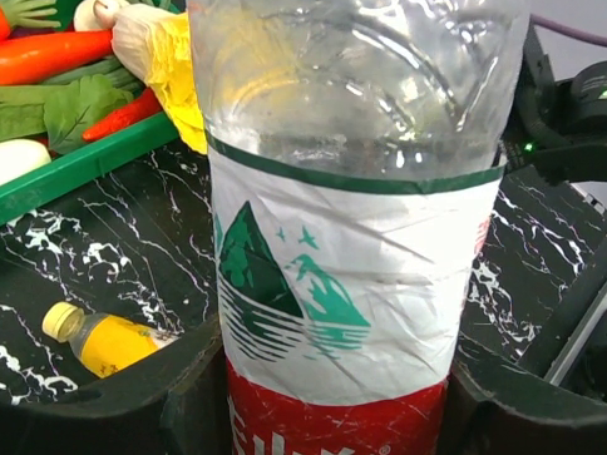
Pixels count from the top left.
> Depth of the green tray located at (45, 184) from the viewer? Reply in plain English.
475 mm from the camera.
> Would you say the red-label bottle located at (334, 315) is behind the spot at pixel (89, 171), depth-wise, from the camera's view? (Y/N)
N
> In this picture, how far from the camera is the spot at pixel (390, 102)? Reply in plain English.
Depth: 65 mm.
